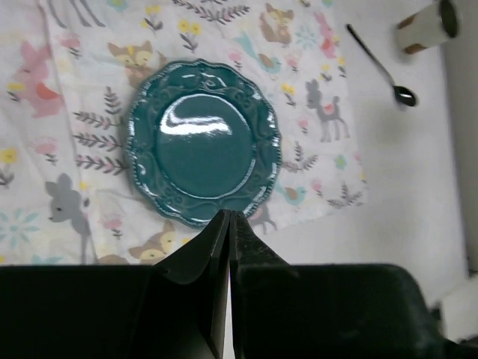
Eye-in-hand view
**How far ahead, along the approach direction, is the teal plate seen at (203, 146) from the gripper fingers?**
Approx. 18.3 cm.

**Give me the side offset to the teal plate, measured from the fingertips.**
Something like 4.0 cm to the left.

